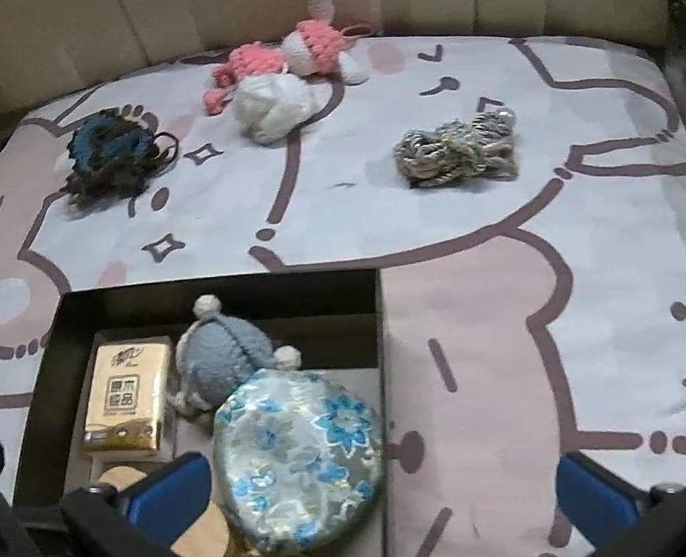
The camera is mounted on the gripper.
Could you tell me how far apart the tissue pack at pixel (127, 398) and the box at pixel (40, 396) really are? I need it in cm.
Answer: 5.3 centimetres or so.
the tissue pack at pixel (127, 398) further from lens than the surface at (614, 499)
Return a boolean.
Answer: true
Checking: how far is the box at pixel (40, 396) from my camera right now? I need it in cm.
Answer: The depth is 26.2 centimetres.
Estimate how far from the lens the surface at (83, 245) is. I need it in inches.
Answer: Around 16.1 inches.
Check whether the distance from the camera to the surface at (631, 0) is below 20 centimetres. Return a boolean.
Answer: false
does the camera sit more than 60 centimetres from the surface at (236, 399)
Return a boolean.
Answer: false
